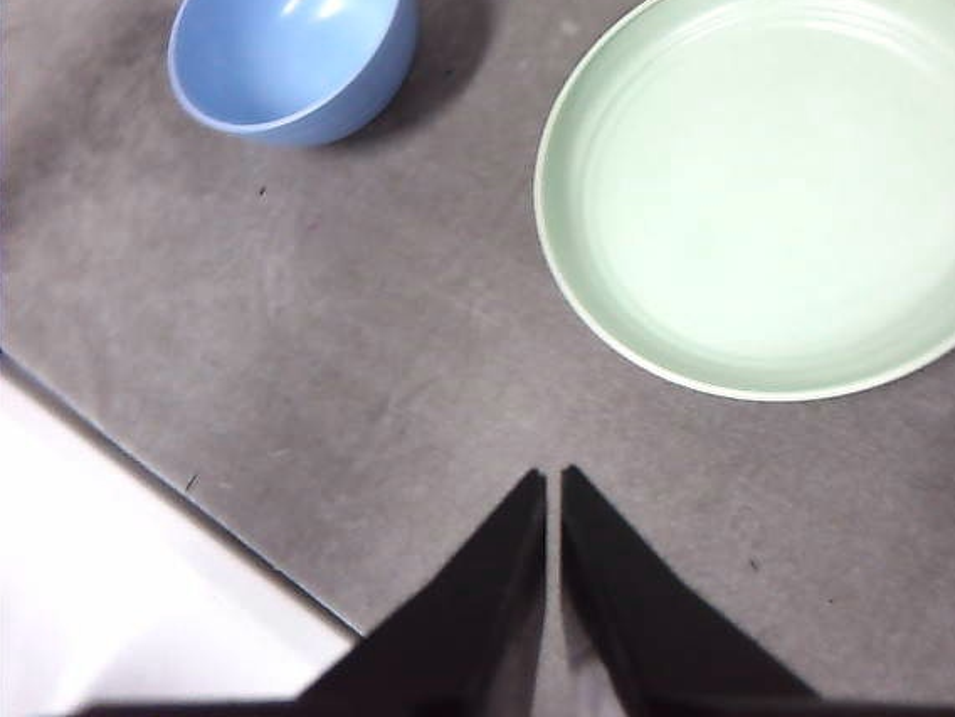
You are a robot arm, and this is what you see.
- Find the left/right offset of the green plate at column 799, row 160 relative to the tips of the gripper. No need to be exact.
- 4 in right
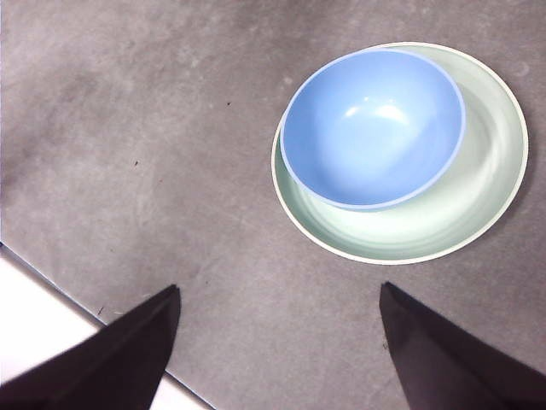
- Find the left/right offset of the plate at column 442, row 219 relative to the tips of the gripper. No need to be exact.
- 5 in right
